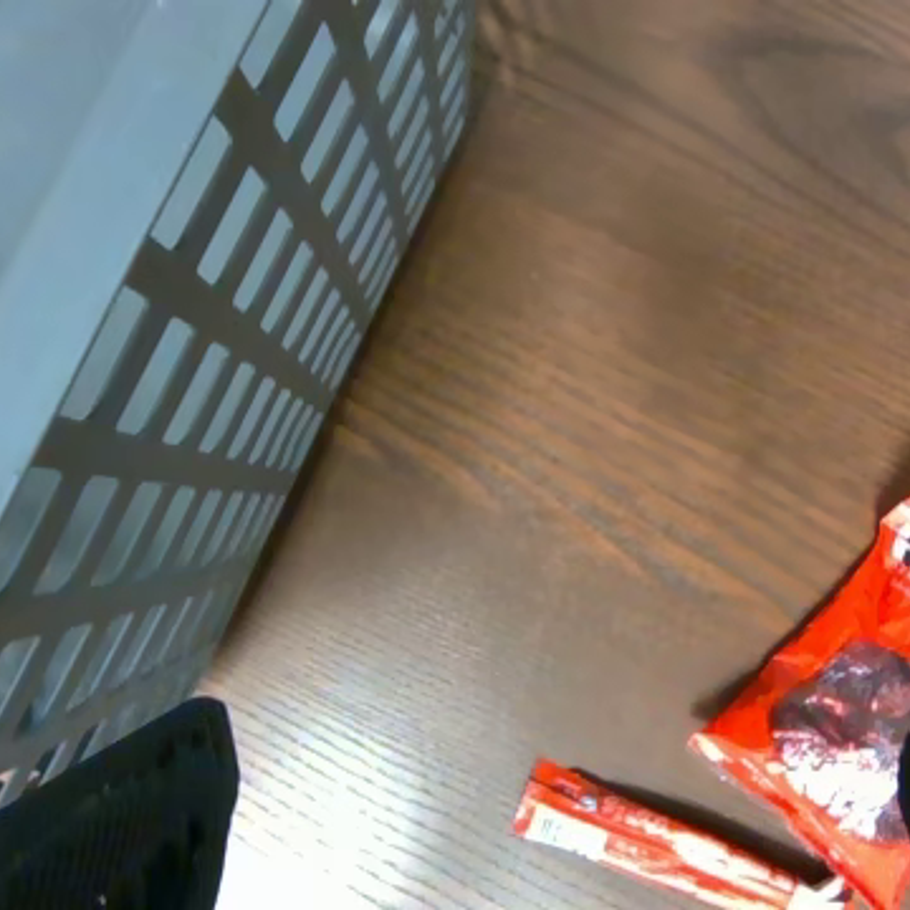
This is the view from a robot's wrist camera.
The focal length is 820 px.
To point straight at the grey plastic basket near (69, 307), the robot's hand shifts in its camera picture up.
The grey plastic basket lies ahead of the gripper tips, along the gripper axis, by 2 inches.
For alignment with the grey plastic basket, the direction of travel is left.
